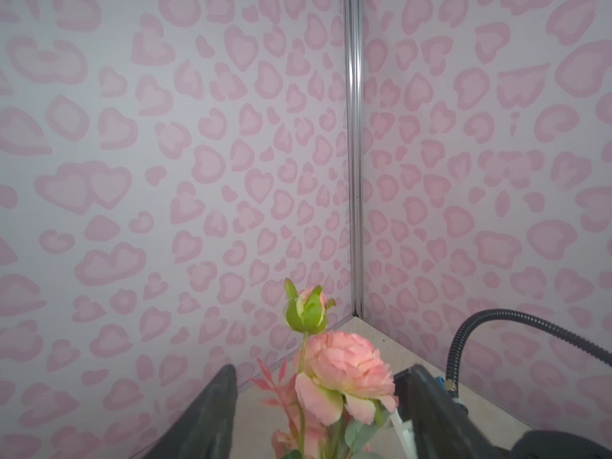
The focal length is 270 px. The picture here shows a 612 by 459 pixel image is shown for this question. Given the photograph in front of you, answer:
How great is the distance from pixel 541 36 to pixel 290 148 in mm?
508

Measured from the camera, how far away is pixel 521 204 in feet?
1.629

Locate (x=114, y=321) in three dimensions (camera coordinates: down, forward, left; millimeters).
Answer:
(157, 515, 350)

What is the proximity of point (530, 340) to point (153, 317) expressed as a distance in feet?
2.546

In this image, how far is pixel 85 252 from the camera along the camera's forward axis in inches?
18.60

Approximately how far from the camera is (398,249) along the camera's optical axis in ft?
2.462

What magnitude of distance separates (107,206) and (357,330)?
0.686m

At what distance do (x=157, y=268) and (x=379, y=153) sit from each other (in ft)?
1.928

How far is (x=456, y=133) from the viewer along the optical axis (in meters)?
0.559

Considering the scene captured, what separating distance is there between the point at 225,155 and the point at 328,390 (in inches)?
20.20

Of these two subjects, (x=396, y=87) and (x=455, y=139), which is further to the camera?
(x=396, y=87)

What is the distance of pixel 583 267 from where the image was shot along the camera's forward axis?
0.446 meters

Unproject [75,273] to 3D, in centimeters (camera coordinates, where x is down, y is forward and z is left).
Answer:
(6.9, 46.9, 38.3)

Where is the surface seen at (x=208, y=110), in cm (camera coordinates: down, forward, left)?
(-22.2, 54.4, 19.3)

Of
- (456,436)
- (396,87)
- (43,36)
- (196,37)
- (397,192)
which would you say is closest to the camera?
(456,436)

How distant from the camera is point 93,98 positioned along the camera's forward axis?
44.4 centimetres

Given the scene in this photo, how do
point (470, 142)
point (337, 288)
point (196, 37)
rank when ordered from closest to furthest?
point (196, 37)
point (470, 142)
point (337, 288)

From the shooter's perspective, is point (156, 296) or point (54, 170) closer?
point (54, 170)

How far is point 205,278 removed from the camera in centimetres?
60.0

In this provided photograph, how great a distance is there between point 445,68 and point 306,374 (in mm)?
628

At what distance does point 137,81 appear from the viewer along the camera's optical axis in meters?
0.471

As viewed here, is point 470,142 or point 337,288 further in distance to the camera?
point 337,288

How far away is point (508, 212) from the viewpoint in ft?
1.695
